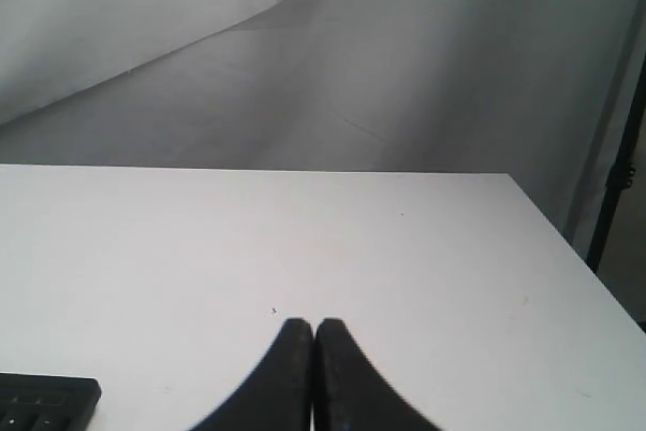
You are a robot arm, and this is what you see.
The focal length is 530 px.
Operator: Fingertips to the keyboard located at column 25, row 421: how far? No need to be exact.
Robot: Approx. 10 inches
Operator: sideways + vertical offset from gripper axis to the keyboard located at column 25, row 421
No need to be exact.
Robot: Left by 6 inches and down by 5 inches
